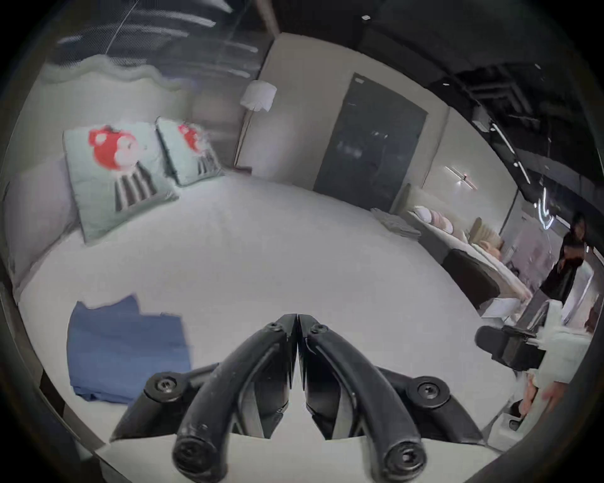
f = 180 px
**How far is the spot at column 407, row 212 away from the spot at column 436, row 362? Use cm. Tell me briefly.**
287.3 cm

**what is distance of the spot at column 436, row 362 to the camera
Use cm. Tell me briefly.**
28.9 cm.

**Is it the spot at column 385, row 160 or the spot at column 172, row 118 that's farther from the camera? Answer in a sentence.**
My answer is the spot at column 385, row 160.

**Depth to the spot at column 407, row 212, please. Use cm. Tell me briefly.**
Roughly 265.3 cm from the viewpoint.

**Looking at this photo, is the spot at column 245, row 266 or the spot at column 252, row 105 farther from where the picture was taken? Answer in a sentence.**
The spot at column 252, row 105 is further.

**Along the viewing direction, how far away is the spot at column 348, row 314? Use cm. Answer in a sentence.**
I'd say 37.9 cm.

